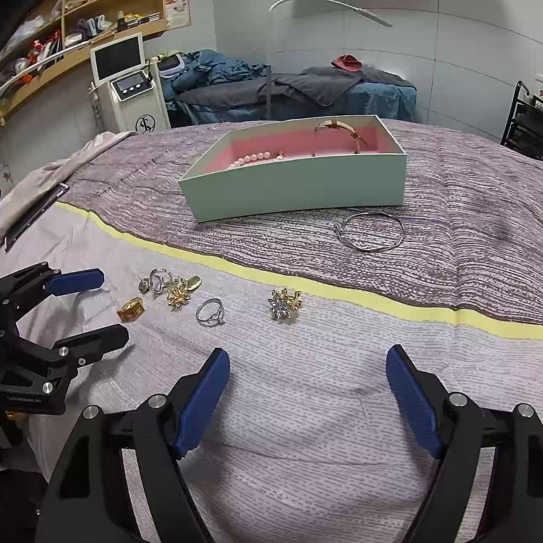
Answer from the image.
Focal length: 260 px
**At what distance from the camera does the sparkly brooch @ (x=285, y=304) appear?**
14.8 cm

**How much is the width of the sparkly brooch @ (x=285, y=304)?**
1.9 cm

